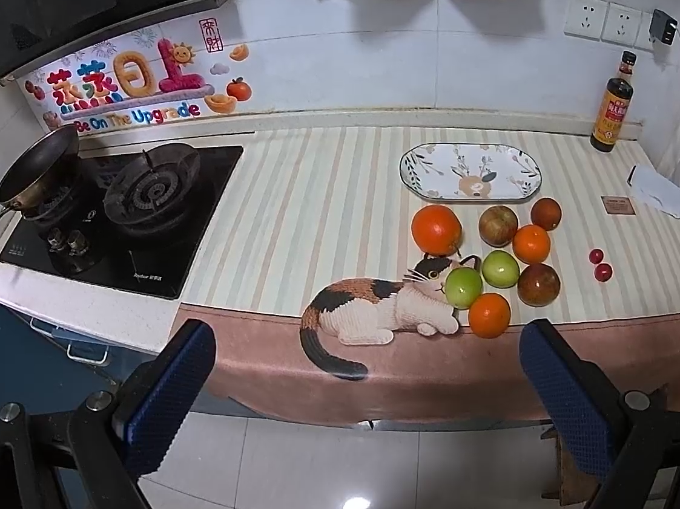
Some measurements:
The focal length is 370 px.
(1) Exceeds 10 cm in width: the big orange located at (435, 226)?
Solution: nope
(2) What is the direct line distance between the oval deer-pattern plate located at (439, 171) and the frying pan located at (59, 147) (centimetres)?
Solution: My estimate is 92.4 cm.
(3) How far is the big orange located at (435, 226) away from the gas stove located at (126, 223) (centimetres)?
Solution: 59.6 cm or so.
